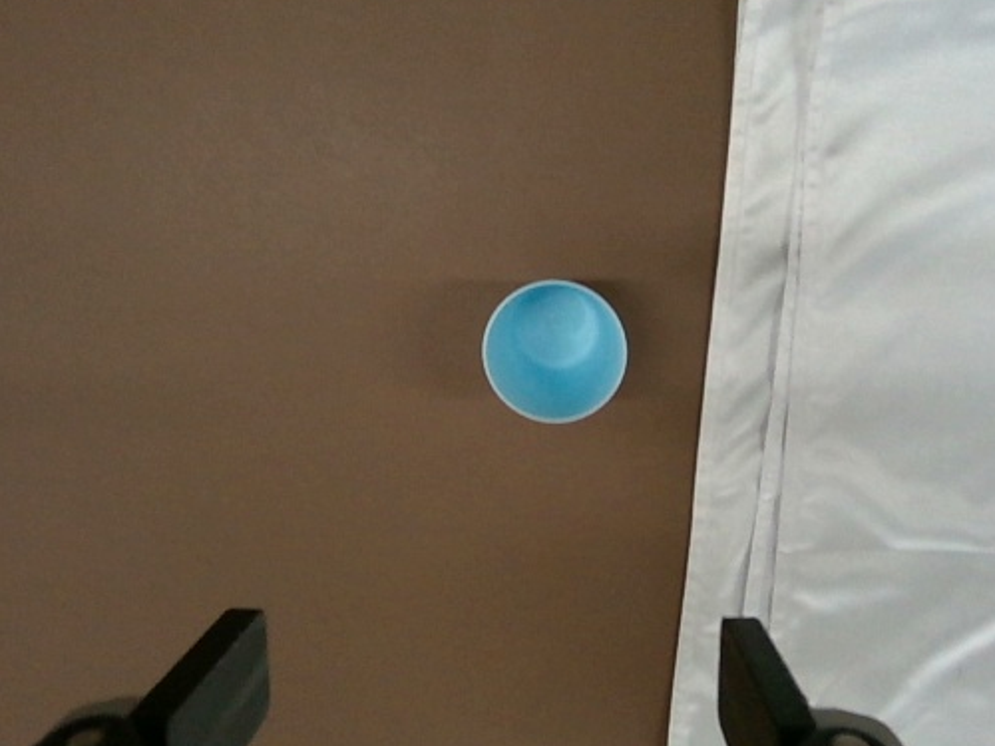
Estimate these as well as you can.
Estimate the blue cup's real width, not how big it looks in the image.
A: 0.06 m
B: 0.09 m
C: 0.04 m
B
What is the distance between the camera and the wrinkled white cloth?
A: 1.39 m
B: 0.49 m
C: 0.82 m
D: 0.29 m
B
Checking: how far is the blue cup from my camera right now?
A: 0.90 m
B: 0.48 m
B
